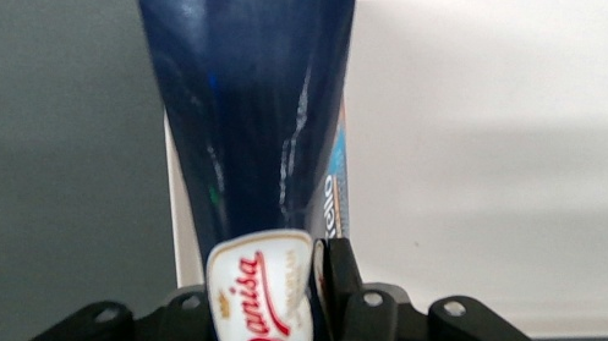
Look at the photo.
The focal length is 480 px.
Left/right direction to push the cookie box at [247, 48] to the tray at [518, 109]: right.
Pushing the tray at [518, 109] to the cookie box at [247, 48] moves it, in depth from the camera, closer
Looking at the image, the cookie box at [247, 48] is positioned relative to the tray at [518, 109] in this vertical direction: up.
